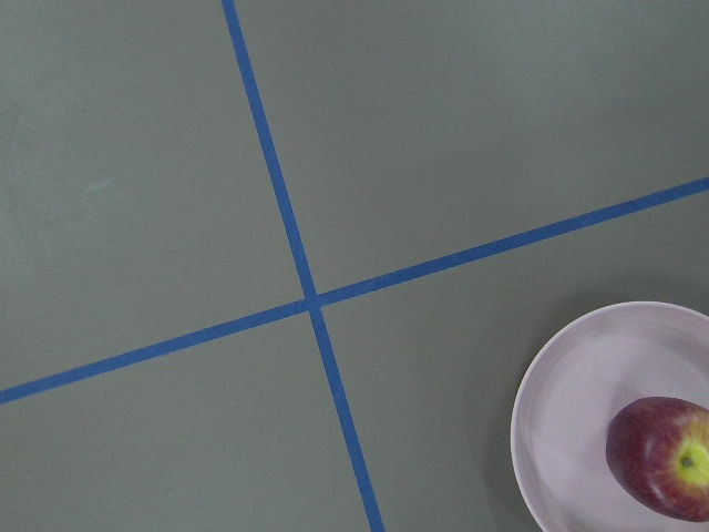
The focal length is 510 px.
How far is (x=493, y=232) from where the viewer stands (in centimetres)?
41.3

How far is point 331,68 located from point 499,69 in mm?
138

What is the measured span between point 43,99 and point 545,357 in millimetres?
457

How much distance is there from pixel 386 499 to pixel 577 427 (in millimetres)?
156

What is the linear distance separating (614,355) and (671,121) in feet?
0.647

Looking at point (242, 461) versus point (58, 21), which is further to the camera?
point (58, 21)

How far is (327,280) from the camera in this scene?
0.412m

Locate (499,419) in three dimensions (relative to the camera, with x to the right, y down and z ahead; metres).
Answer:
(0.112, 0.117, 0.399)

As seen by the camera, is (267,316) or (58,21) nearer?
(267,316)

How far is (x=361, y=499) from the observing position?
39.6 cm

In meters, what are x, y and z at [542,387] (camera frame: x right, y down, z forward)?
(0.143, 0.091, 0.391)

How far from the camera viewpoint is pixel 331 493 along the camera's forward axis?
39.7cm

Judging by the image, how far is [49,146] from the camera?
42.8 cm

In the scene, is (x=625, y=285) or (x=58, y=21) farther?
(x=58, y=21)

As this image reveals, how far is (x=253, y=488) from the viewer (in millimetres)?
398

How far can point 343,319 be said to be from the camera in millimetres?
410

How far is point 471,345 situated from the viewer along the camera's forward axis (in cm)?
40.5

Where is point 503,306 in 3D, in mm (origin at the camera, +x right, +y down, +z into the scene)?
(118, 30, 407)

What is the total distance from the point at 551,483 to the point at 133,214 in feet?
1.276

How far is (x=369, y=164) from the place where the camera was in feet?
1.379

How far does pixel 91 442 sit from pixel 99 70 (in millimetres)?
306
